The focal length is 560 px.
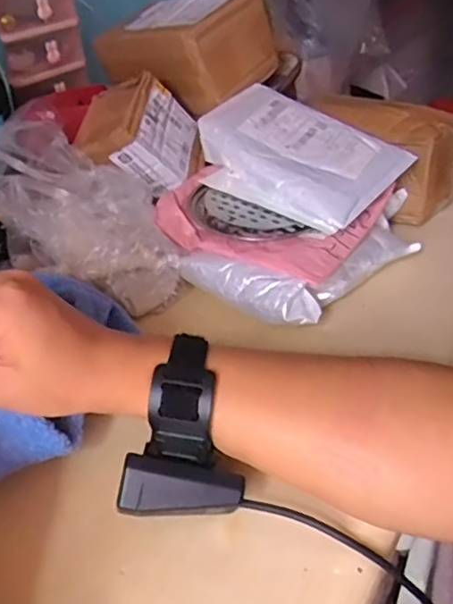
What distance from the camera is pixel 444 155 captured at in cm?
57.4

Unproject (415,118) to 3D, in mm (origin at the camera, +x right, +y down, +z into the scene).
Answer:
(193, -189, 580)

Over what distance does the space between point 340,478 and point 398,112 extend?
0.424 metres

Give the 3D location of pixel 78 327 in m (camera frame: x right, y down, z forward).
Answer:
(-0.084, 0.014, 0.316)

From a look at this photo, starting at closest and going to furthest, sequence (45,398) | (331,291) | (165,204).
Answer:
(45,398) → (331,291) → (165,204)

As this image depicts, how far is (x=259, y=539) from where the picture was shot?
1.080 ft

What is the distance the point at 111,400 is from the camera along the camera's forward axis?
31.9 centimetres

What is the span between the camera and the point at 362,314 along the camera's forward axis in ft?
1.660

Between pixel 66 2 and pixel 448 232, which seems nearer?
pixel 448 232

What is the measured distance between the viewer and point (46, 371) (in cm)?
29.9

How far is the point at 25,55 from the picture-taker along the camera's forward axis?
0.673m

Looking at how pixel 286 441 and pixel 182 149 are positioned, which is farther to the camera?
pixel 182 149

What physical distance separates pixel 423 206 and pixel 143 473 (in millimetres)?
423

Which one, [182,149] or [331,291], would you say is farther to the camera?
[182,149]

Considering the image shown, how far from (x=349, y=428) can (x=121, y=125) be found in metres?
0.359

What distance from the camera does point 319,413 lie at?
0.318 meters

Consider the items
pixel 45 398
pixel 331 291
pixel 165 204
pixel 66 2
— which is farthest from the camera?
pixel 66 2

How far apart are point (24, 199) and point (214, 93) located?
231mm

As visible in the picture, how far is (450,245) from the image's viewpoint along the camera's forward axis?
22.73 inches

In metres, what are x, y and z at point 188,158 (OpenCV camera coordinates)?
(-0.042, -0.155, 0.601)

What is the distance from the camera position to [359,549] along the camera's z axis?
0.323 metres

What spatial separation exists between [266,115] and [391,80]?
1294 mm

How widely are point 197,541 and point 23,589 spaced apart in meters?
0.103
